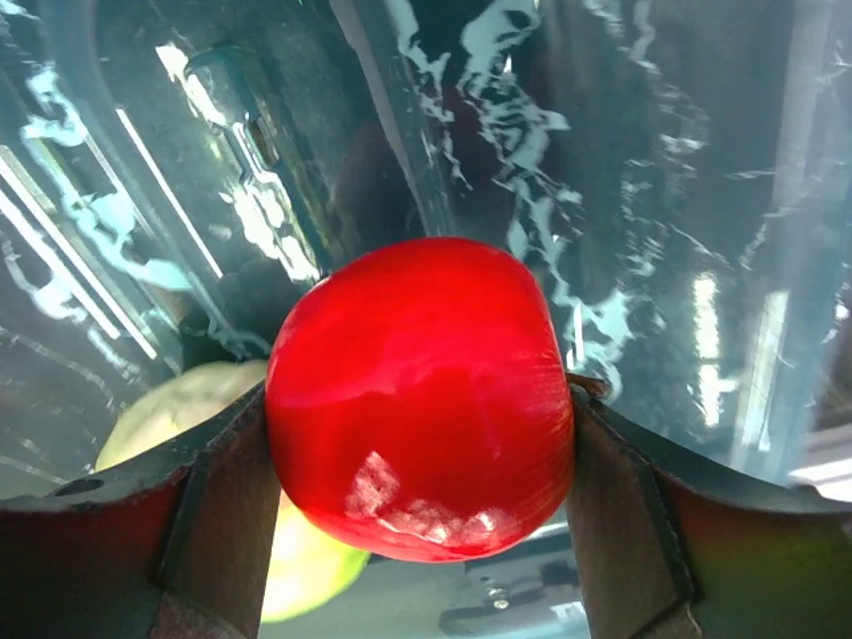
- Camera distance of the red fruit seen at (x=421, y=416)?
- 10 centimetres
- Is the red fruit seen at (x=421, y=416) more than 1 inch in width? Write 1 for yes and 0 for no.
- 1
